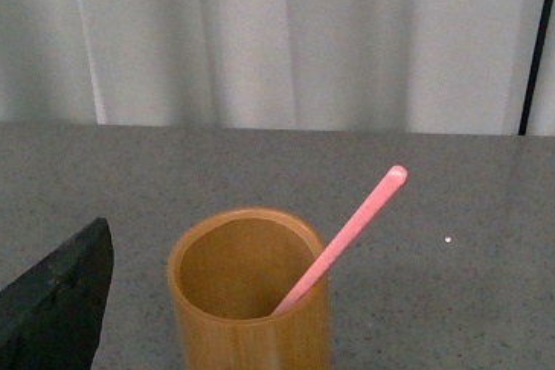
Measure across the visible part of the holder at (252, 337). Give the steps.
True size ≈ 7.3 cm
Edge pixels: (180, 335), (326, 331)
Size in the image = √((326 - 180)² + (335 - 331)²) = 146 px
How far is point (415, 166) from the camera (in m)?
0.593
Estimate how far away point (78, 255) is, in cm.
8.7
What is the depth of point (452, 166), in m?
0.591
